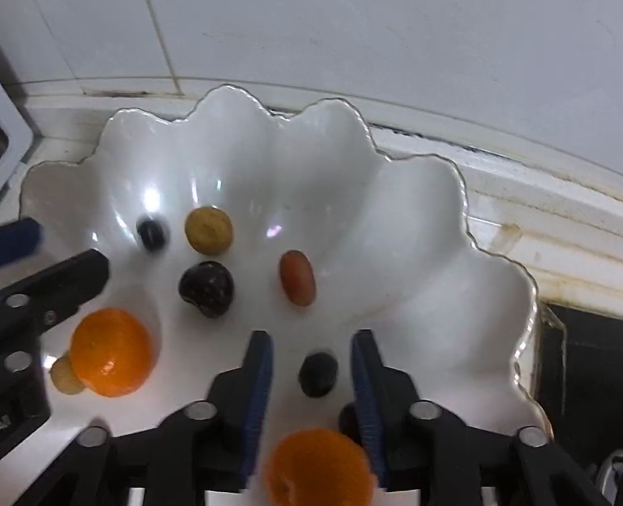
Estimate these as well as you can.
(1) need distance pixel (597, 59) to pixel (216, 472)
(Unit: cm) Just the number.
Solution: 21.0
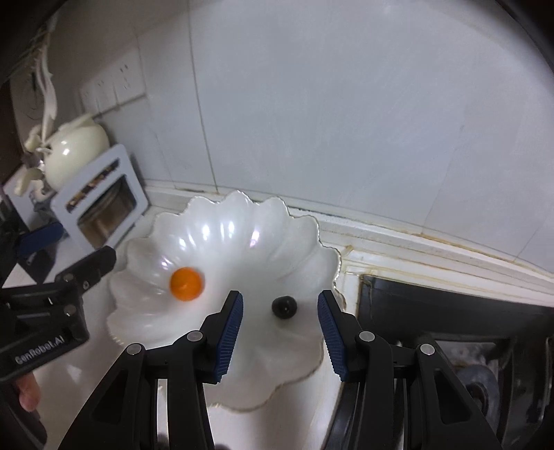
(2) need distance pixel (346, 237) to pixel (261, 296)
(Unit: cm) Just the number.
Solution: 15.4
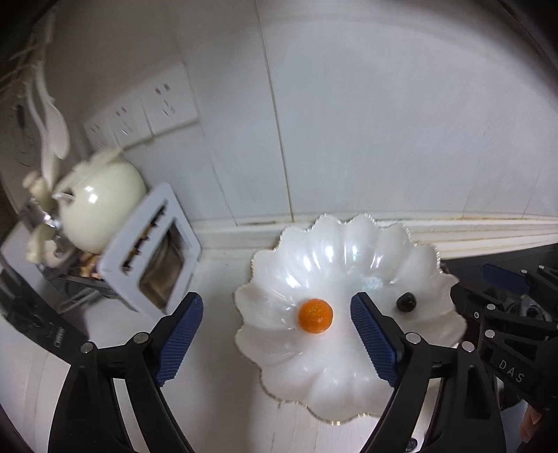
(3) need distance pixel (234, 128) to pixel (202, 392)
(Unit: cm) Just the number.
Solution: 36.1
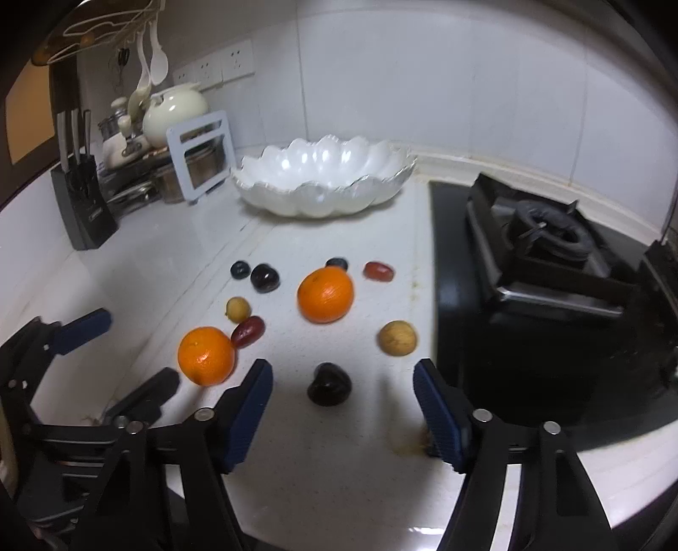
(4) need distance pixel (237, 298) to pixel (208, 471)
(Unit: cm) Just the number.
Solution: 18.1
